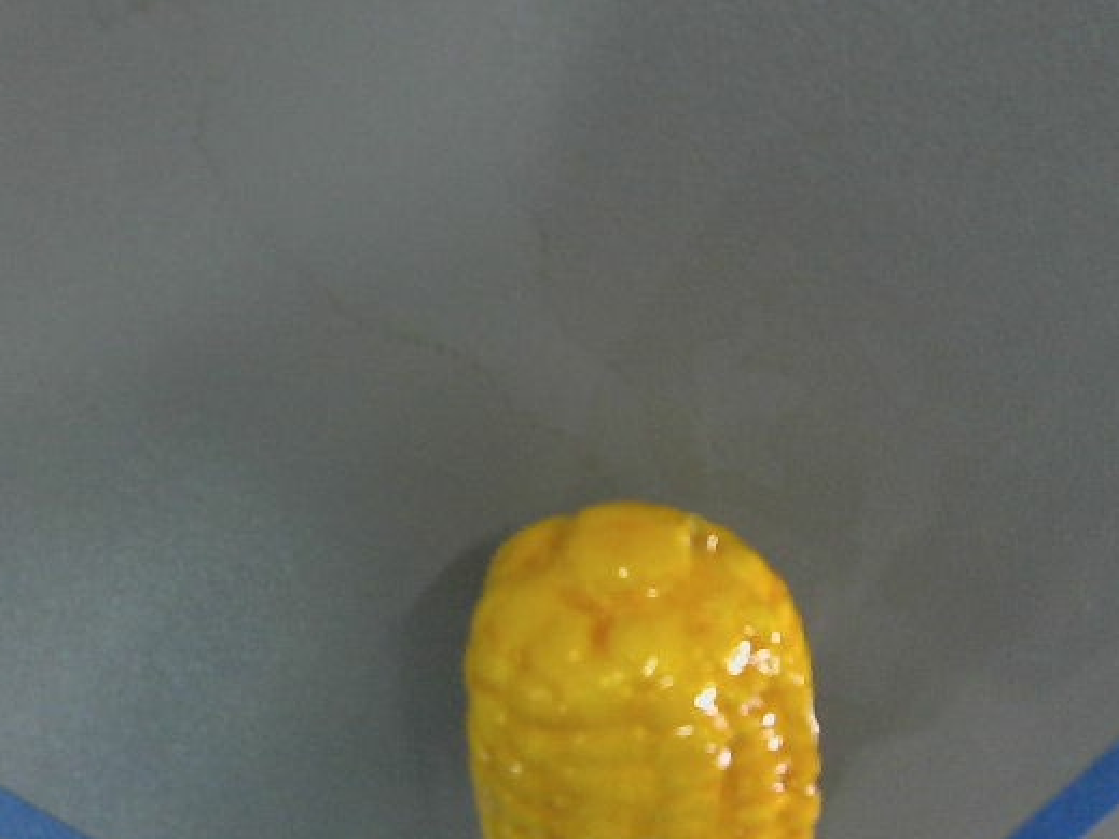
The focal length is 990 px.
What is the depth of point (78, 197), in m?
0.134
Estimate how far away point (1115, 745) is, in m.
0.161
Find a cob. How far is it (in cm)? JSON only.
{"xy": [645, 751], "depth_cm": 12.1}
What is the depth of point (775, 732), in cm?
12.5
